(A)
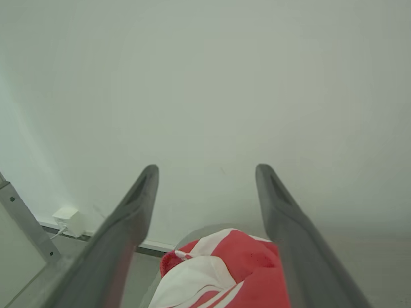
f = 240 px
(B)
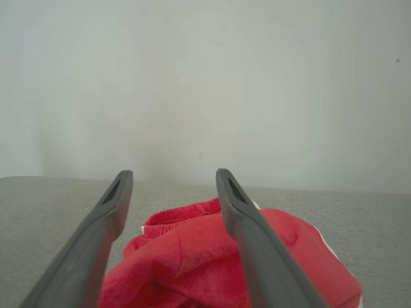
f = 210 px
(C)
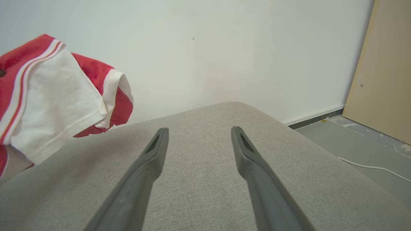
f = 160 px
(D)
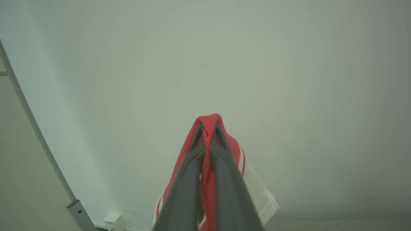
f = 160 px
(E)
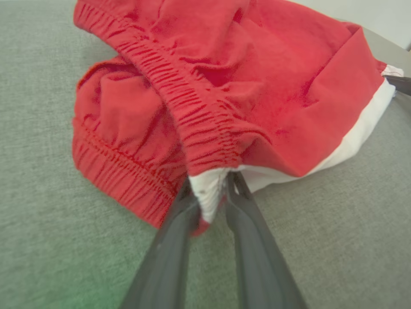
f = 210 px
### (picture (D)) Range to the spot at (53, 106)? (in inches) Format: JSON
{"result_in": 25.9}

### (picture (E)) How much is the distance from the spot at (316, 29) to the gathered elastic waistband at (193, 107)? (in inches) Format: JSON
{"result_in": 6.9}

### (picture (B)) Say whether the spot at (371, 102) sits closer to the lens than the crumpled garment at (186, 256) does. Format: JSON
{"result": false}

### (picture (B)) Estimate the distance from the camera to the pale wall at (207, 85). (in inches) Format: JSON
{"result_in": 19.7}

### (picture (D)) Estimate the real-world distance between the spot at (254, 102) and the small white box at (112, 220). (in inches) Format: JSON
{"result_in": 33.3}

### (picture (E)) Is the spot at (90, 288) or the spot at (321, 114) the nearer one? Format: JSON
{"result": "spot at (90, 288)"}

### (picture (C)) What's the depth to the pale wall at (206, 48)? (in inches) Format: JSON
{"result_in": 23.0}

